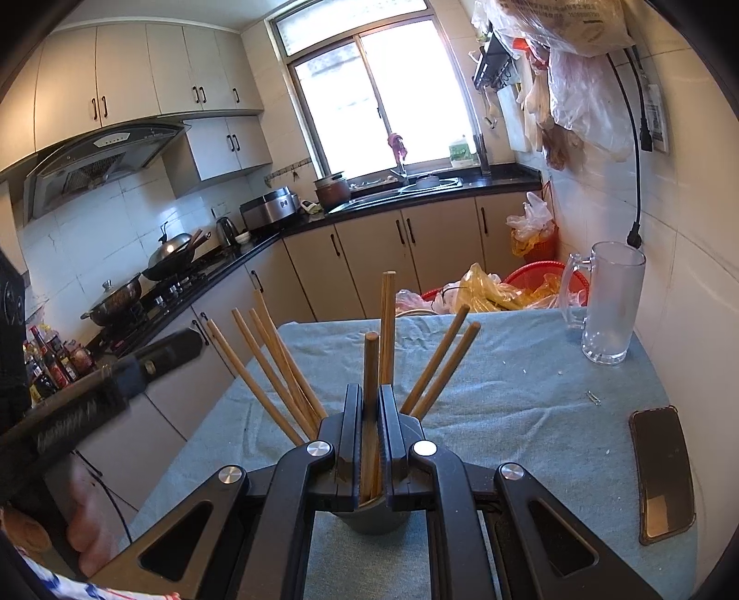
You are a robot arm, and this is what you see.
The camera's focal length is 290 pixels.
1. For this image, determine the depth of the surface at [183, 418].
901 mm
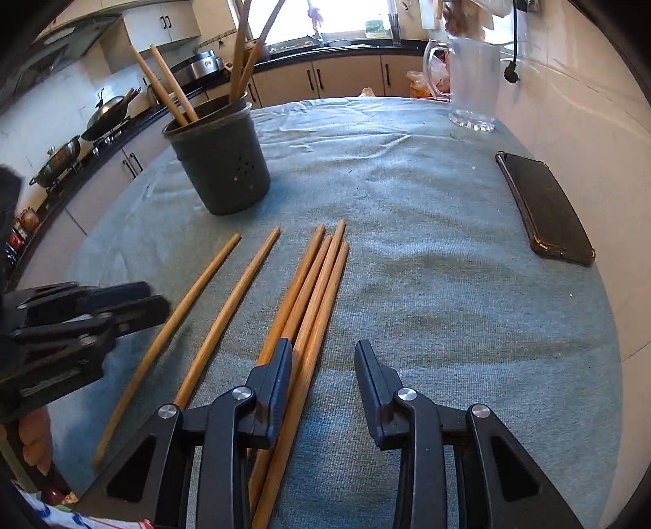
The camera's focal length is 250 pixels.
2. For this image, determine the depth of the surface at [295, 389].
118 mm
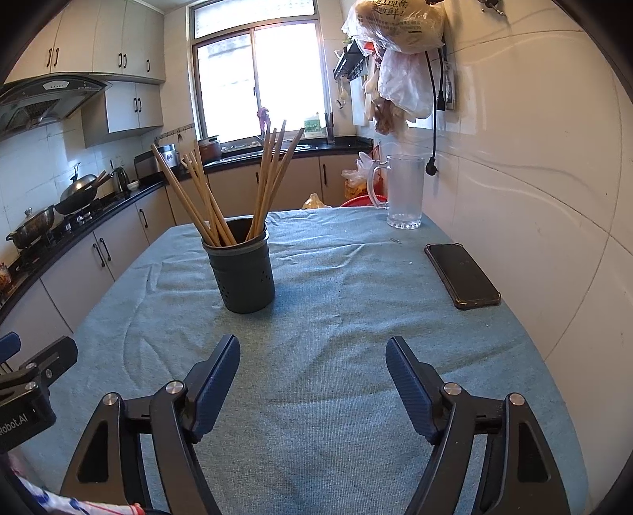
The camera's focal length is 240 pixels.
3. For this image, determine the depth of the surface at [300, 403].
195 mm
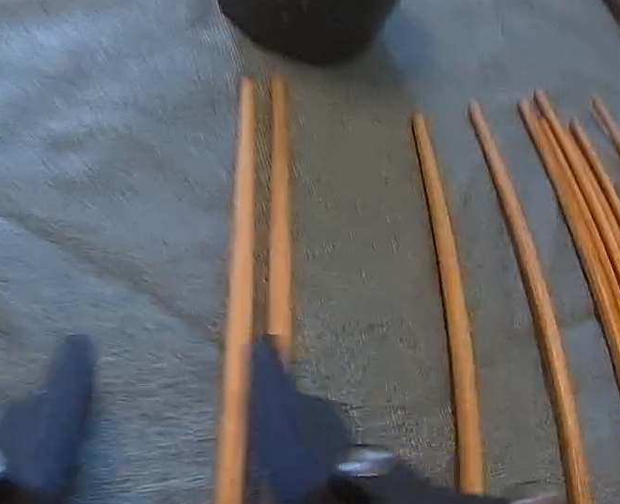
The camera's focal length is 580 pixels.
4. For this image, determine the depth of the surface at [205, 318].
163 mm
